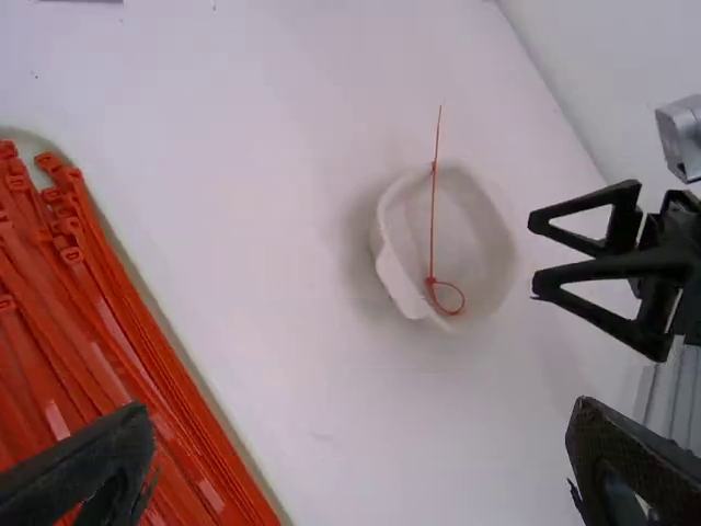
**Question:** how far away is the small grey bracket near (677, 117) from the gripper's fingertips in x, y and z? use millimetres and camera axes x right, y down, z forward, measuring from the fingertips.
**Answer:** [177, -118, 142]

